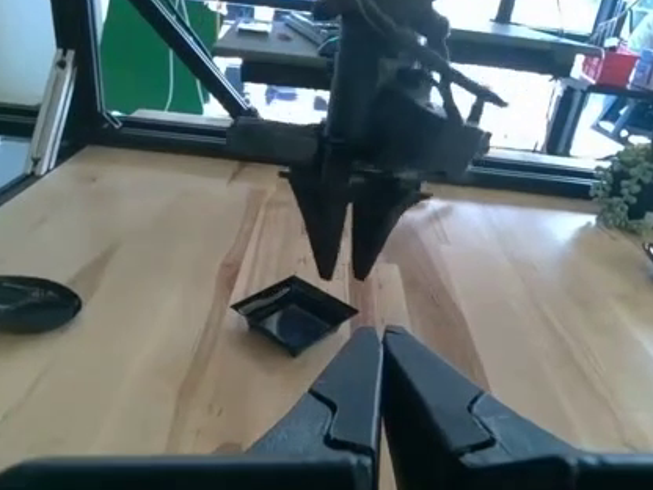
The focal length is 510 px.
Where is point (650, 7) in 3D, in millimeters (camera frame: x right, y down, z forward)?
(1767, -1296, 2743)

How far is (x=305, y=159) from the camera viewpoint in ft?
1.02

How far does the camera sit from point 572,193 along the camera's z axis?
655 millimetres

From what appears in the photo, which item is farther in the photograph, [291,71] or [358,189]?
[291,71]

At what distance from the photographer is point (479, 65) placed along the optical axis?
1035mm

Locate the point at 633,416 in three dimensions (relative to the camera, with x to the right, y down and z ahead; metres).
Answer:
(0.191, 0.107, 0.306)

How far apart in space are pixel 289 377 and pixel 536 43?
0.95m

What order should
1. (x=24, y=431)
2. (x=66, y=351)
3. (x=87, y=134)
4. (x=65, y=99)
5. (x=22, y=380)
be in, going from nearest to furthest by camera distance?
1. (x=24, y=431)
2. (x=22, y=380)
3. (x=66, y=351)
4. (x=65, y=99)
5. (x=87, y=134)

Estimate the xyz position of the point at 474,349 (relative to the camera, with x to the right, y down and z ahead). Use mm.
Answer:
(104, 73, 350)

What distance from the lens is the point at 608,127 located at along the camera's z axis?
311.9cm

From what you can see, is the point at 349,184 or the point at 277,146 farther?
the point at 349,184

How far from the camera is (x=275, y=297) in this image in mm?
365

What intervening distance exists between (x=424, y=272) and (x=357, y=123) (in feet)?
0.58

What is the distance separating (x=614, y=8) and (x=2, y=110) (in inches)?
132.97

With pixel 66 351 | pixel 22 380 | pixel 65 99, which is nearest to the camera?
pixel 22 380

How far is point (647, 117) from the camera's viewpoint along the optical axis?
111.46 inches

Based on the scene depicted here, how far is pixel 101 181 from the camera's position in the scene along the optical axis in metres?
0.54

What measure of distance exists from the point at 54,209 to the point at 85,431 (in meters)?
0.28

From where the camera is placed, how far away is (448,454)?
2.34 inches

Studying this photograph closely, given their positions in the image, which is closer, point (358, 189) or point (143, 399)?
point (143, 399)

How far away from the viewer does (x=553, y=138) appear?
9.918ft

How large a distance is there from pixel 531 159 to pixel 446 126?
1.651ft

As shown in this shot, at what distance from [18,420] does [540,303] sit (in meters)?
0.37
